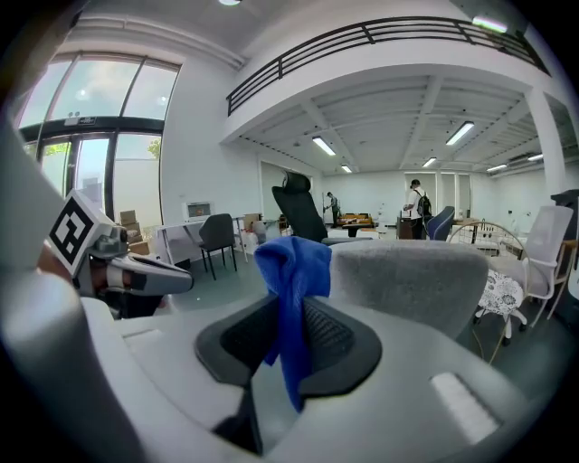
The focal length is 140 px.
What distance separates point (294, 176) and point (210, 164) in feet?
8.016

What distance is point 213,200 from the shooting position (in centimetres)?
262.7

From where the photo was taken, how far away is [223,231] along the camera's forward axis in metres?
1.564

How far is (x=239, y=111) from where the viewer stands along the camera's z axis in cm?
200.5

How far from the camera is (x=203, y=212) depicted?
175.9 cm

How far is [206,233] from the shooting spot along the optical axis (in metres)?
1.388

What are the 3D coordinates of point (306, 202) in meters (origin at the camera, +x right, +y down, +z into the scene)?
(0.114, -0.213, 1.095)

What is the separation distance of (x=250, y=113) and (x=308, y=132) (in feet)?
4.834

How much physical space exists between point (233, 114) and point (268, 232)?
2673 millimetres

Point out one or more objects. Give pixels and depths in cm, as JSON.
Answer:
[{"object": "cloth", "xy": [291, 290], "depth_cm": 9.9}]

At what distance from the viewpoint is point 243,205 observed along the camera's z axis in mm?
3249

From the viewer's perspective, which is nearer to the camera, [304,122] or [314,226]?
[314,226]

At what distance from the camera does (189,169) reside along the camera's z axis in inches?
83.80

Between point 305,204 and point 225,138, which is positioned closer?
point 305,204

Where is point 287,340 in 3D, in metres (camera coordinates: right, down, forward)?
(-0.004, 0.093, 0.094)

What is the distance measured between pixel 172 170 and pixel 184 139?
0.653m

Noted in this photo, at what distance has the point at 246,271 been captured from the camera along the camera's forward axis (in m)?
1.840

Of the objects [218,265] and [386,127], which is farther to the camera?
[386,127]
